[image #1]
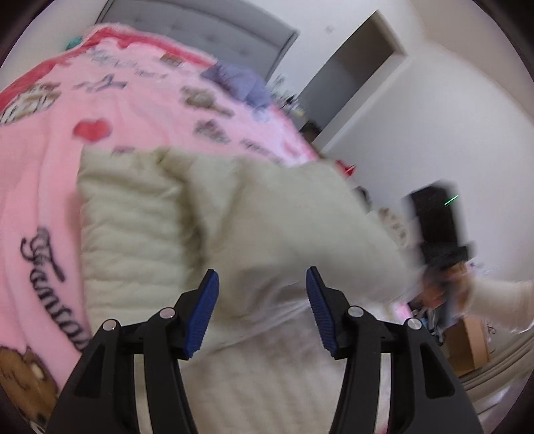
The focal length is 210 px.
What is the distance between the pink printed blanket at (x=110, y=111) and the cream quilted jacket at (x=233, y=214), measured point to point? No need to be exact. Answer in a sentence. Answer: The segment joining the pink printed blanket at (x=110, y=111) and the cream quilted jacket at (x=233, y=214) has a length of 365 mm.
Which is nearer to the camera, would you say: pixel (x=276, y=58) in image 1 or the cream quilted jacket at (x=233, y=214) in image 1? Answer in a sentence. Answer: Checking pixel (x=276, y=58) in image 1 against the cream quilted jacket at (x=233, y=214) in image 1, the one with less depth is the cream quilted jacket at (x=233, y=214) in image 1.
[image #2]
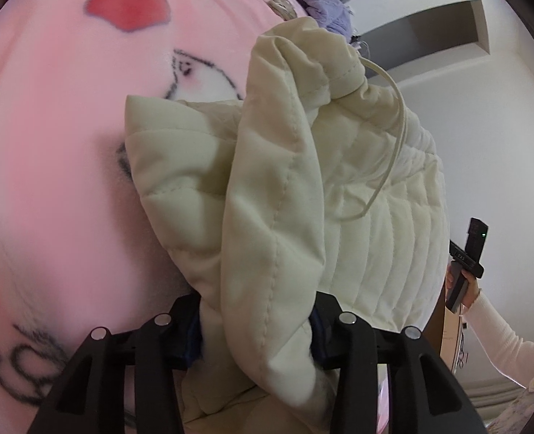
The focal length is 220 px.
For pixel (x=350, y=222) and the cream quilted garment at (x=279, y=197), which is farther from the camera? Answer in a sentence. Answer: Of pixel (x=350, y=222) and the cream quilted garment at (x=279, y=197), the one with the larger depth is pixel (x=350, y=222).
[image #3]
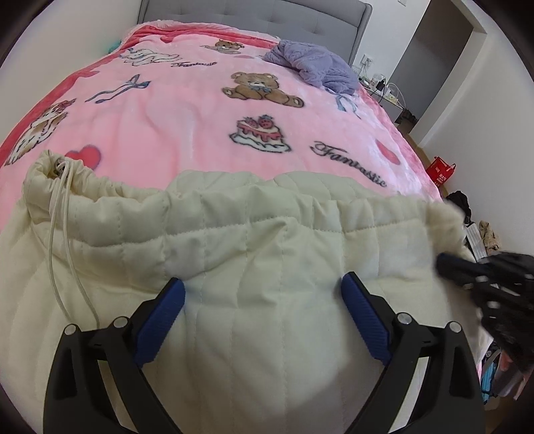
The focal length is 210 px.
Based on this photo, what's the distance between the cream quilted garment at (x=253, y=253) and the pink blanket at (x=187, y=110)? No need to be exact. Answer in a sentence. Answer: Taking depth into account, the cream quilted garment at (x=253, y=253) and the pink blanket at (x=187, y=110) are 303 mm apart.
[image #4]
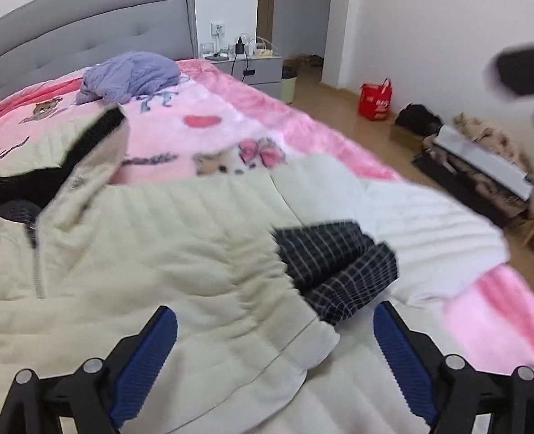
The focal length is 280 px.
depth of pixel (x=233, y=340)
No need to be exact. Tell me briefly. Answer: From the lens, pixel (x=233, y=340) is about 168 mm away.
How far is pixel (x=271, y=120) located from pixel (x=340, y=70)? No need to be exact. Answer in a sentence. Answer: The direct distance between pixel (x=271, y=120) and pixel (x=340, y=70) works out to 2110 mm.
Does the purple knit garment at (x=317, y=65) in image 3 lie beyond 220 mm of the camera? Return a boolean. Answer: True
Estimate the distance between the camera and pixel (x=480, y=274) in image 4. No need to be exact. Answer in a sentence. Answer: The z-distance from the camera to pixel (x=480, y=274) in image 4 is 224 mm.
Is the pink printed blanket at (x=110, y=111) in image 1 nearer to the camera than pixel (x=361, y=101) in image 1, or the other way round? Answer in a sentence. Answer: In the depth comparison of pixel (x=361, y=101) in image 1 and the pink printed blanket at (x=110, y=111) in image 1, the closer one is the pink printed blanket at (x=110, y=111) in image 1.
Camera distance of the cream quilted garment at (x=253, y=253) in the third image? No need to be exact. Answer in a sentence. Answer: Along the camera's viewing axis, the cream quilted garment at (x=253, y=253) in the third image is 115 mm out.
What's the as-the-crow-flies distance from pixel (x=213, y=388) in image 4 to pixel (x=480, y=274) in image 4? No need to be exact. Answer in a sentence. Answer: The Euclidean distance from pixel (x=213, y=388) in image 4 to pixel (x=480, y=274) in image 4 measures 276 mm.
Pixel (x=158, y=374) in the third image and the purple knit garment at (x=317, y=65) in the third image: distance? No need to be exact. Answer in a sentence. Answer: The purple knit garment at (x=317, y=65) in the third image lies at a distance from pixel (x=158, y=374) in the third image of about 753 mm.
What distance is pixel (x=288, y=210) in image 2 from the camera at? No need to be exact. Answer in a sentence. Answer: The photo places pixel (x=288, y=210) in image 2 at a depth of 79 mm.
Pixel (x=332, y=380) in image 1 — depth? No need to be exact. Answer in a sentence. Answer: From the lens, pixel (x=332, y=380) in image 1 is about 178 mm away.
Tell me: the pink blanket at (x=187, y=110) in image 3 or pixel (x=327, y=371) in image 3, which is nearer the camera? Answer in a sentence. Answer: For the pink blanket at (x=187, y=110) in image 3 versus pixel (x=327, y=371) in image 3, closer to the camera is pixel (x=327, y=371) in image 3.
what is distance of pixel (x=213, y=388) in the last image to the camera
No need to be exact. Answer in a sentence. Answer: The camera is separated from pixel (x=213, y=388) in the last image by 140 mm.
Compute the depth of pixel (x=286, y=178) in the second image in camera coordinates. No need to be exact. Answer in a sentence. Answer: The range from the camera to pixel (x=286, y=178) in the second image is 78 mm.
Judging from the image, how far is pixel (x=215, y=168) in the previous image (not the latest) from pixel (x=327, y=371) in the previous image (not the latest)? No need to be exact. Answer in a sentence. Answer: The straight-line distance between pixel (x=215, y=168) in the previous image (not the latest) and pixel (x=327, y=371) in the previous image (not the latest) is 234 mm.
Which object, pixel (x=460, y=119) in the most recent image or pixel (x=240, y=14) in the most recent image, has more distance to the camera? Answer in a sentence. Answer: Of pixel (x=460, y=119) in the most recent image and pixel (x=240, y=14) in the most recent image, the more distant from the viewpoint is pixel (x=240, y=14) in the most recent image.
